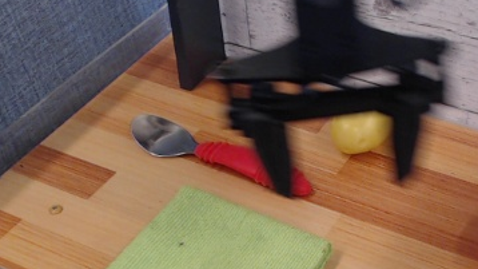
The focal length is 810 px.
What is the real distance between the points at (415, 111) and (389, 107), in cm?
1.2
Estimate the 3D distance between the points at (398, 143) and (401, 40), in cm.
4.5
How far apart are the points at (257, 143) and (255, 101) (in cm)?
1.9
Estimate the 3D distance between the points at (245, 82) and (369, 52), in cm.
5.8
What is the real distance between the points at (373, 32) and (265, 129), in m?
0.065
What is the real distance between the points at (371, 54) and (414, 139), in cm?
4.4
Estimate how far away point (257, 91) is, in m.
0.357
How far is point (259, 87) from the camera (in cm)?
35.9
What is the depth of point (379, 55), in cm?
34.8
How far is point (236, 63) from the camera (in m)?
0.355
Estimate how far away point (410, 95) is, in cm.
35.2
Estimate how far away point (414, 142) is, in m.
0.368
